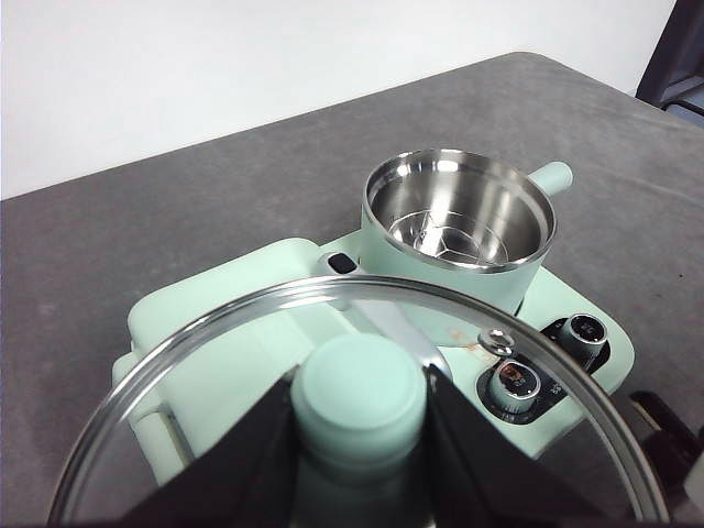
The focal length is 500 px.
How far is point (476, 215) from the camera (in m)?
0.47
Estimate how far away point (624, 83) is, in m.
1.41
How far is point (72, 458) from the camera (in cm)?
13.3
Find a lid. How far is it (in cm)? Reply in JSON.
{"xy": [526, 395], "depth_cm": 35.4}
